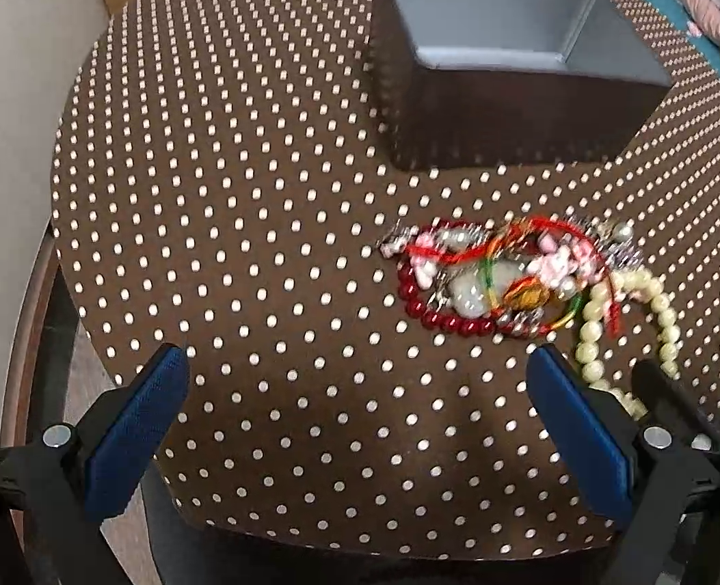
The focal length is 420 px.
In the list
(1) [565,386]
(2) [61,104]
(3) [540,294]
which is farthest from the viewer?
(2) [61,104]

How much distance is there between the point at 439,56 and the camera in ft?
0.726

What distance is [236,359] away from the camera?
0.161 m

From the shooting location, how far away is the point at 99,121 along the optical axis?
0.195 m

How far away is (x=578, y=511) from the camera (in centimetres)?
14.7

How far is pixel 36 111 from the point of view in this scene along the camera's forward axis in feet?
2.263

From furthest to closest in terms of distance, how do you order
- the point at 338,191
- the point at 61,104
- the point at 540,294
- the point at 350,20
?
the point at 61,104 → the point at 350,20 → the point at 338,191 → the point at 540,294

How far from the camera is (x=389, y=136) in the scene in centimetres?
20.2

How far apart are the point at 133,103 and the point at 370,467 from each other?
0.741 ft

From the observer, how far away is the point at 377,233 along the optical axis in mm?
183

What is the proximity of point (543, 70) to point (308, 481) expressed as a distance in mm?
182

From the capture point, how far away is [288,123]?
20.1 cm

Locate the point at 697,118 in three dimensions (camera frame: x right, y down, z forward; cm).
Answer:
(27.8, -12.8, 23.7)

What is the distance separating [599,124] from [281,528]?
23.0cm

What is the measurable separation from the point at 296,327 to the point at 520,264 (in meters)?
0.097

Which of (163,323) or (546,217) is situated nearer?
(163,323)

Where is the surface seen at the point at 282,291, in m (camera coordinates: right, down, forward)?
(-0.032, 0.000, 0.172)

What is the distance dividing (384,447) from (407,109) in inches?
5.30

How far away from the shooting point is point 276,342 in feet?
0.541

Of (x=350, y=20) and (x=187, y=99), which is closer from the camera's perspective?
(x=187, y=99)

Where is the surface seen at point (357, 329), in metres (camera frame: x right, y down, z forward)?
(-0.001, 0.015, 0.169)

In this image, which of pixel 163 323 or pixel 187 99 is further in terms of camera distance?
pixel 187 99

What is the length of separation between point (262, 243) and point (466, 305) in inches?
3.56
